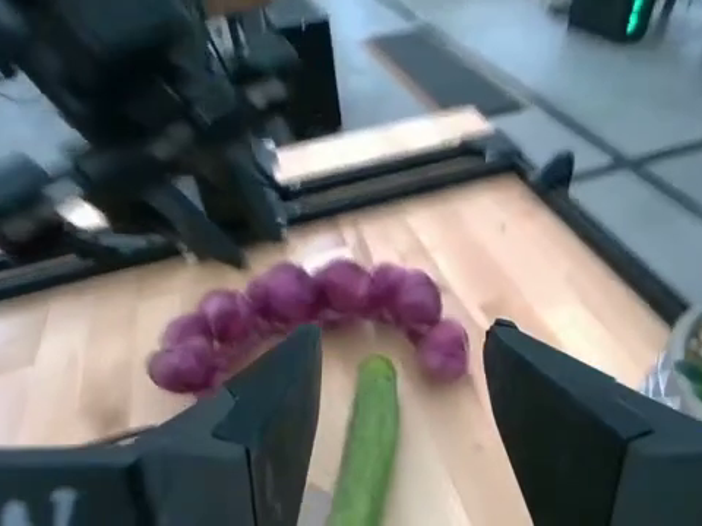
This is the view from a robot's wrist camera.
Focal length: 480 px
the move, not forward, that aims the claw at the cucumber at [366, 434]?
0.011 m to the left / 0.181 m down

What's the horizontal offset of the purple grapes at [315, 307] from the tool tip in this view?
0.057 m to the left

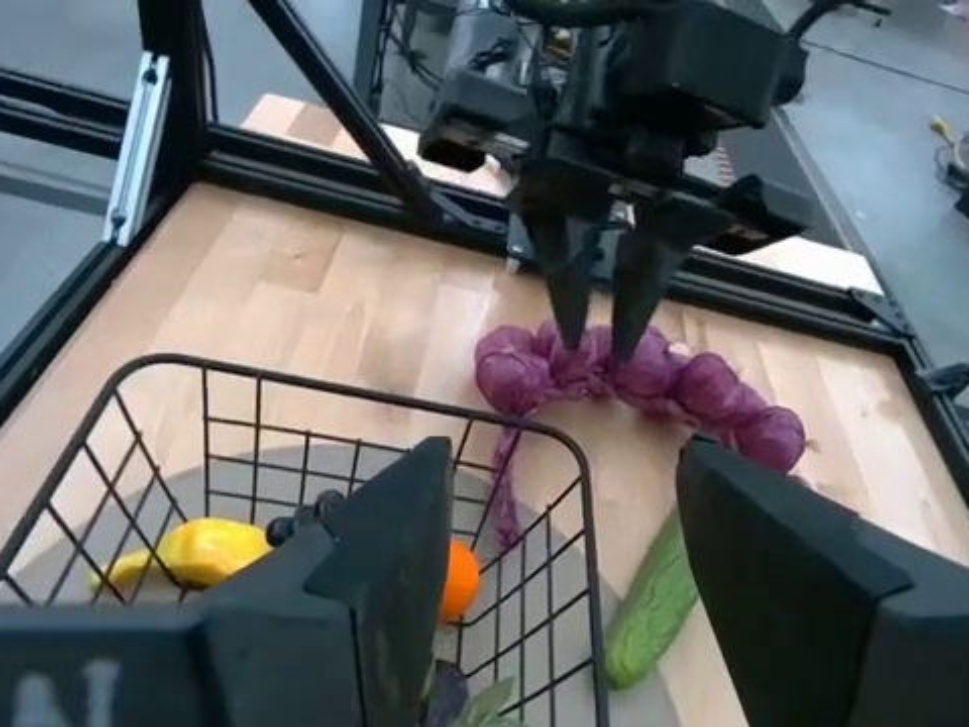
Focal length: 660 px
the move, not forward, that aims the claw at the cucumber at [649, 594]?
0.072 m to the right / 0.211 m down

